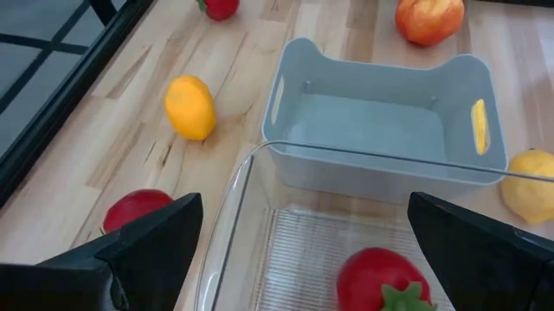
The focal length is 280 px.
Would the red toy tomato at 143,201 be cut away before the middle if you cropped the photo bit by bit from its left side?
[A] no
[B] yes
[B] yes
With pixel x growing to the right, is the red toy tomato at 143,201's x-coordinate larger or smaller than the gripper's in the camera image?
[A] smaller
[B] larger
[A] smaller
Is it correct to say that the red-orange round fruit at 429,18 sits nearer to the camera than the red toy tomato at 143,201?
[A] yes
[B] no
[B] no
